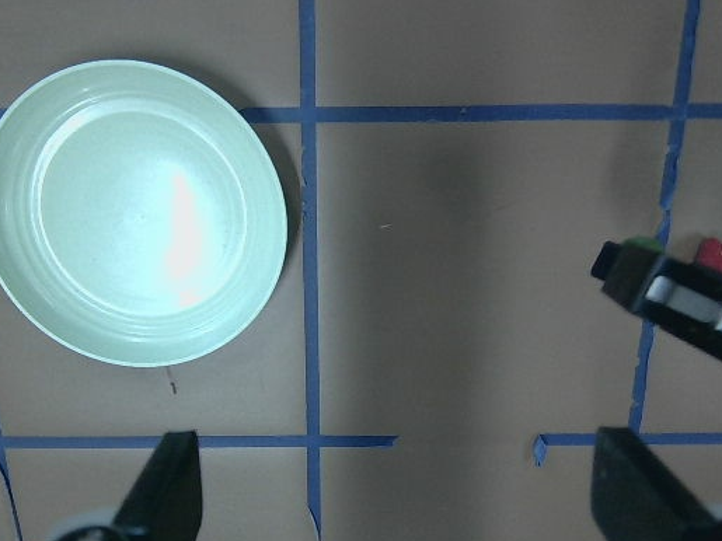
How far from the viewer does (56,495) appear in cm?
49.5

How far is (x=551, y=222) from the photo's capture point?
0.44m

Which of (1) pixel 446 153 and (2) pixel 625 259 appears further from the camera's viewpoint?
(1) pixel 446 153

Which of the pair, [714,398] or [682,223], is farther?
[714,398]

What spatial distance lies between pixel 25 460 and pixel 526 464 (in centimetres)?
37.8

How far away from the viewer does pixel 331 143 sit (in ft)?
1.40

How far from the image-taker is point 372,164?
43.1cm

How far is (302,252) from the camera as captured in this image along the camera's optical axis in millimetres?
446

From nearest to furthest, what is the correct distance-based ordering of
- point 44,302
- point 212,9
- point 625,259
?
point 625,259 < point 212,9 < point 44,302

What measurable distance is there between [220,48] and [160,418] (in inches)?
10.38

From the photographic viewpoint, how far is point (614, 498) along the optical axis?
0.13 m

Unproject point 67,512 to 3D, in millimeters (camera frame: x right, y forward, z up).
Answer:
(-227, 499, -188)

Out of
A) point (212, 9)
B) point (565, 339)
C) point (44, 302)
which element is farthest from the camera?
point (565, 339)

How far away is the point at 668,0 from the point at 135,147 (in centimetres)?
34.5

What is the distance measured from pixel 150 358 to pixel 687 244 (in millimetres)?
373

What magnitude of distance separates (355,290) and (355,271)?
14mm

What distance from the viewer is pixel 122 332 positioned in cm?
44.7

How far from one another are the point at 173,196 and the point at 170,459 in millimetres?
328

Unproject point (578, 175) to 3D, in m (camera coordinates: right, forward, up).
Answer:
(0.143, 0.435, 0.062)

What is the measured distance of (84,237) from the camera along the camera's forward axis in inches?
17.15

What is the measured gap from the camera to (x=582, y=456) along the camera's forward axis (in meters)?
0.49

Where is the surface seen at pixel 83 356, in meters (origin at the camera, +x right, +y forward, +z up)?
(-0.199, 0.464, -0.062)
